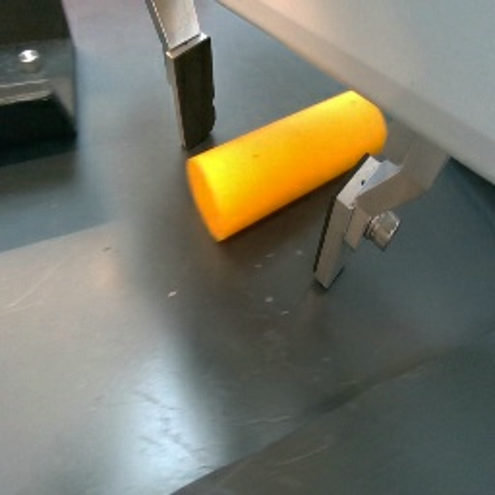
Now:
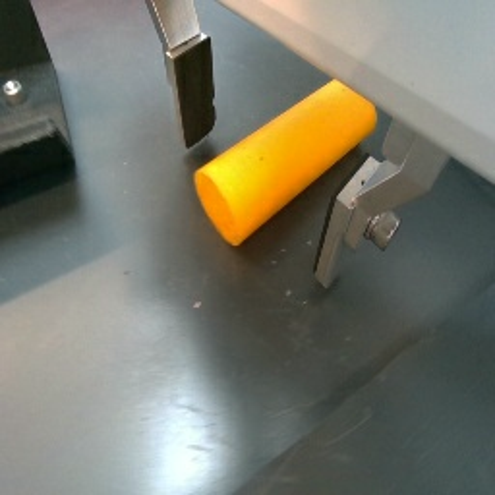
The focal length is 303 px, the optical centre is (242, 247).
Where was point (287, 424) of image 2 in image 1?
[245, 436]
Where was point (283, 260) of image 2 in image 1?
[268, 265]
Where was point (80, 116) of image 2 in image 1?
[90, 94]
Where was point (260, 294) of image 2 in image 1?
[238, 295]
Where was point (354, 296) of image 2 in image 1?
[339, 316]
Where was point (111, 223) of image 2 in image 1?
[101, 198]
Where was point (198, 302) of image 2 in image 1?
[173, 291]
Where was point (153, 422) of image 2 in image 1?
[107, 403]
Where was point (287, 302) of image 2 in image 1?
[265, 309]
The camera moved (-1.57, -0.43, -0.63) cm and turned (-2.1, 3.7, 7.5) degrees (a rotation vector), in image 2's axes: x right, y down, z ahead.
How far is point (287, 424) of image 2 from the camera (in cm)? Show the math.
Match in image 1: (245, 436)
Lens distortion: small, but non-square pixels can throw off triangulation
Estimated depth ≈ 10.9 cm
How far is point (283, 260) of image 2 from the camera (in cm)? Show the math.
Match in image 1: (268, 265)
Lens distortion: small
With the camera's turn undone = (268, 265) rotated by (2.1, -3.7, -7.5) degrees = (250, 252)
Shift in x = 250 - 283 = -33 px
Pixels from centre = 250 - 242 = 8 px
Depth = (focal length * move right - pixels from centre * move ahead) / shift = (303 * (-1.57) - 8 * (-0.63)) / (-33) = (-475.71 - (-5.04)) / (-33) = -470.67 / (-33) = 14.3 cm
